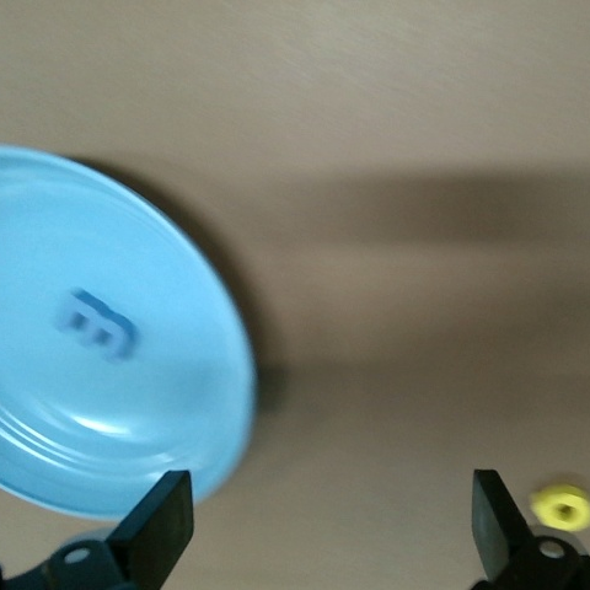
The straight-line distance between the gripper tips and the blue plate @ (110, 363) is 0.151 m.
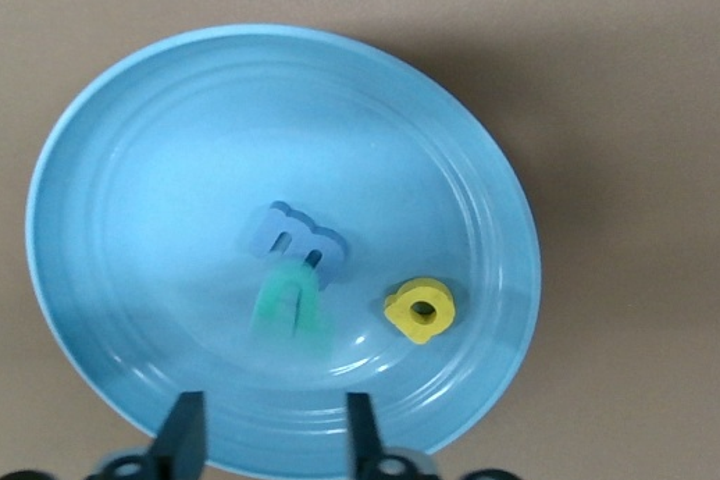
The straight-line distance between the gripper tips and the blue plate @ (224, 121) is 0.106 m.
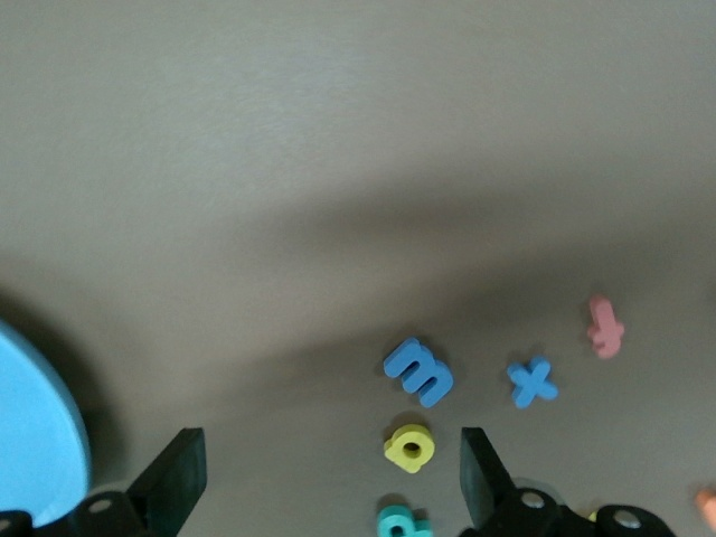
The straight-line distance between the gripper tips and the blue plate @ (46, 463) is 0.180 m.
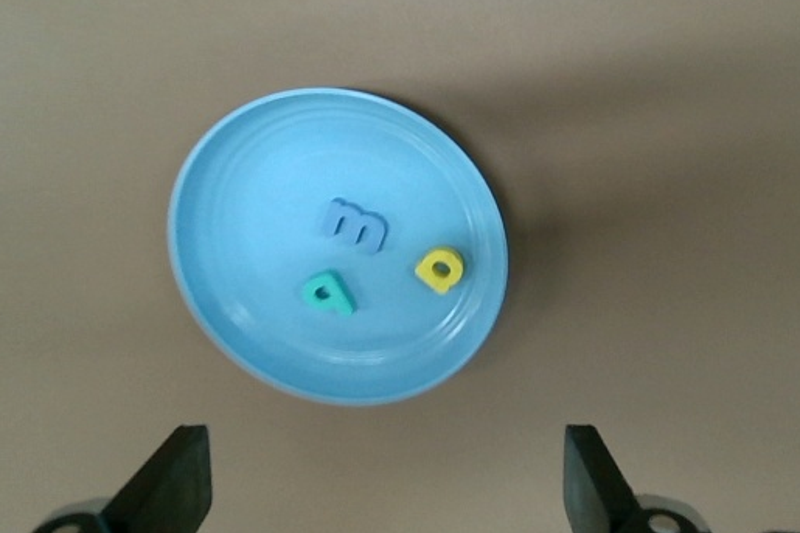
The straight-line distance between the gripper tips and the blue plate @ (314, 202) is 0.210 m.
